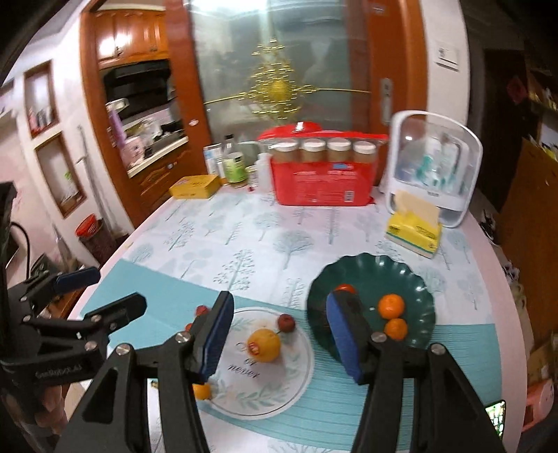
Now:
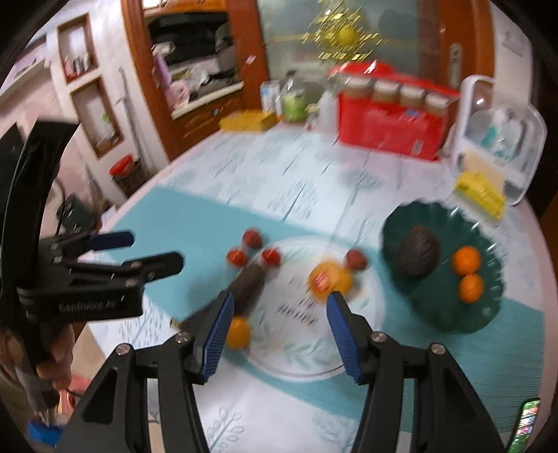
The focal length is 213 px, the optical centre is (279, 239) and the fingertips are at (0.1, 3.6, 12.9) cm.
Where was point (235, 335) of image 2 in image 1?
[200, 391]
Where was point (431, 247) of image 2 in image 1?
[357, 299]
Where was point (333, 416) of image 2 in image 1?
[284, 442]
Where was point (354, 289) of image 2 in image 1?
[286, 348]
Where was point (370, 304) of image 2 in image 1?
[299, 359]
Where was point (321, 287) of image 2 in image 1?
[254, 352]
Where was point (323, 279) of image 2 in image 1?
[254, 347]
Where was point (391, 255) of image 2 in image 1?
[317, 315]
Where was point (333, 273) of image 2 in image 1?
[267, 338]
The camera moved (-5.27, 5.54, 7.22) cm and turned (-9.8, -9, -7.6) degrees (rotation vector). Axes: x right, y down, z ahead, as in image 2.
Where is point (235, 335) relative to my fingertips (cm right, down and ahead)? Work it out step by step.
In image 1: (200, 391)
Lens distortion: too large to triangulate
Depth by eye ~ 21.1 cm
Right of the camera ~ -4.8 cm
Down from the camera ~ 10.4 cm
Offset = (right, down, depth) - fingertips = (-4.8, 10.4, 21.1) - (0.1, 3.6, 12.9) = (-4.9, 6.8, 8.2) cm
Between the fingers? no
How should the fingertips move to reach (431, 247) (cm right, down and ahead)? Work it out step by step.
In image 1: (357, 299)
Lens distortion: too large to triangulate
Depth by eye ~ 21.4 cm
Right of the camera ~ 18.7 cm
Down from the camera ~ 1.0 cm
Offset = (right, down, depth) - fingertips = (18.7, 1.0, 21.4) - (0.1, 3.6, 12.9) = (18.6, -2.6, 8.5) cm
Between the fingers? no
